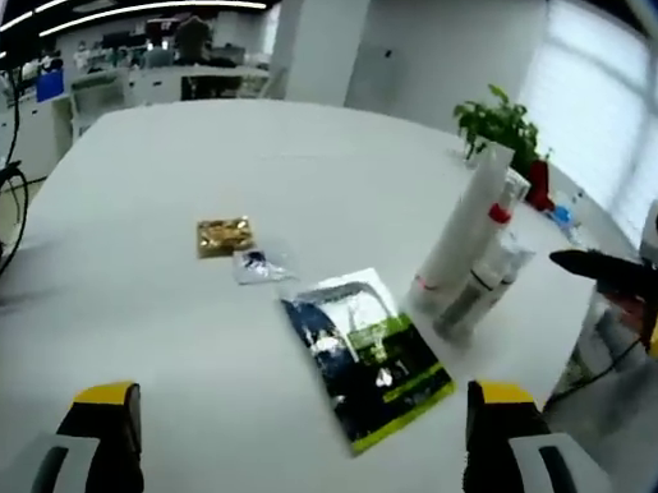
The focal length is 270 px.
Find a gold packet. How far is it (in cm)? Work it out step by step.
Position in the image: (222, 238)
Opposite edges: (197, 239), (252, 235)
Apparent size = sqrt((252 - 197)^2 + (239 - 235)^2) = 55 px
Real size: about 6.5 cm
Distance = focal length * real size / apparent size = 270 * 6.5 / 55 = 31.9 cm
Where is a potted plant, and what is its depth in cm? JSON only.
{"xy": [500, 123], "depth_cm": 66.6}
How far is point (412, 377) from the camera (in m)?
0.211
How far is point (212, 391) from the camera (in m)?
0.180
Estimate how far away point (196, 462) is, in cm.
13.7
